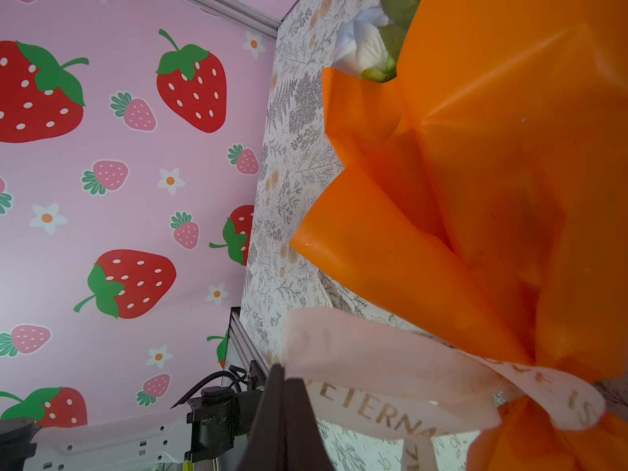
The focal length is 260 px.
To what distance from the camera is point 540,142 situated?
0.136 m

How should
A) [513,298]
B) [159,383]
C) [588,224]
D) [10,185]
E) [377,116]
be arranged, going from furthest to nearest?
[159,383] > [10,185] > [377,116] > [513,298] > [588,224]

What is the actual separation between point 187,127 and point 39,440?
1.934 ft

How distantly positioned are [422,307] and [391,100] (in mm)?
174

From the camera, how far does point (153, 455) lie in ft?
1.160

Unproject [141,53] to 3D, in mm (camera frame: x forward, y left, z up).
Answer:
(550, 392, 385)

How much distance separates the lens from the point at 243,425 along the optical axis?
0.449 meters

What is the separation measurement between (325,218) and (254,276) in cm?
50.6

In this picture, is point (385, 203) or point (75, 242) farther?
point (75, 242)

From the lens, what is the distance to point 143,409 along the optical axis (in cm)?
67.9

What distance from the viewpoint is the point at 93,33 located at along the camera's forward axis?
500 mm

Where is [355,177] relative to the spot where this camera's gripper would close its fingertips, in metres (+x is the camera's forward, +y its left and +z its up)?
(0.075, -0.037, 0.082)

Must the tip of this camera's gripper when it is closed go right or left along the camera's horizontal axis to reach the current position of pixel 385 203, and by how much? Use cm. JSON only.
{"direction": "right", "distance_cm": 5.4}

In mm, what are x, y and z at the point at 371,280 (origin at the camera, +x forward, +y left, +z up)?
(154, -32, -23)

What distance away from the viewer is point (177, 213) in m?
0.642

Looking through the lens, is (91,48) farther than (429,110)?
Yes

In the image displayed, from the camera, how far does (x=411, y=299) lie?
151 millimetres

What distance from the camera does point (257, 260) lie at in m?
0.627

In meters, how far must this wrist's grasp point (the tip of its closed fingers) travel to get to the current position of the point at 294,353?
0.010

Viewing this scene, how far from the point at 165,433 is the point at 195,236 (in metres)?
0.419

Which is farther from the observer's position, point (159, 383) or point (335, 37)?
point (159, 383)

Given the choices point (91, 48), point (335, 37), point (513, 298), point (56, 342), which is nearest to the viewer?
point (513, 298)

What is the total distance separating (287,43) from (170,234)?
0.510 m

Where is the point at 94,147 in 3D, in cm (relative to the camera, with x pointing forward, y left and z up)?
(53.1, 48.7, 18.2)

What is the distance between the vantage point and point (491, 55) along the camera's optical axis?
0.130 meters

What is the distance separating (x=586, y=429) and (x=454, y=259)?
0.081 meters

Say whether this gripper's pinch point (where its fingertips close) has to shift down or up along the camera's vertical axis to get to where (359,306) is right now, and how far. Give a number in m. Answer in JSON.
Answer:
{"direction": "down", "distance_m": 0.031}
